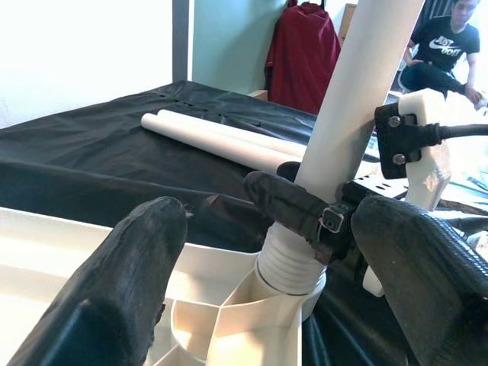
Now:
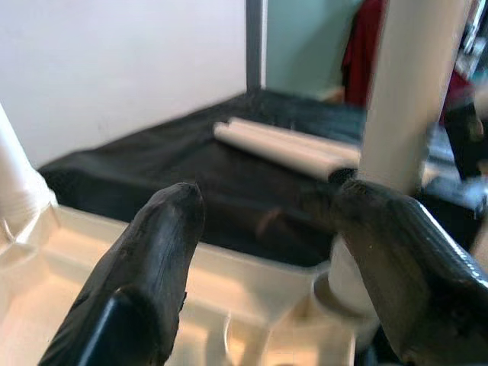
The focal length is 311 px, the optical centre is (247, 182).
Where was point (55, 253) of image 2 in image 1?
out of view
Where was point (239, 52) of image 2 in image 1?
[165, 44]
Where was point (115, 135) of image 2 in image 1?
[20, 120]
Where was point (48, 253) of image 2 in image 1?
out of view
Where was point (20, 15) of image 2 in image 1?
out of view
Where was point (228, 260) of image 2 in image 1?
hidden
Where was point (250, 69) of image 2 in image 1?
[176, 63]
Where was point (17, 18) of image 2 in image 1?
out of view
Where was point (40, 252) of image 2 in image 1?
out of view
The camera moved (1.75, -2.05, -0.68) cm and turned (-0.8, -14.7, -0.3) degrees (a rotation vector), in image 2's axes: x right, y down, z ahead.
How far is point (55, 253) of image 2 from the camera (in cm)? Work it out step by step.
Match in image 1: out of view, so can't triangulate
Depth by eye ≈ 26.0 cm
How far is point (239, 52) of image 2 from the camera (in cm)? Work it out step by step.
Match in image 1: (165, 44)
Lens distortion: small
With the camera's turn undone = (165, 44) rotated by (0.8, 14.7, 0.3) degrees = (247, 43)
Shift in y = 43 − 52 = -9 px, too small to triangulate
Depth by eye ≈ 77.5 cm
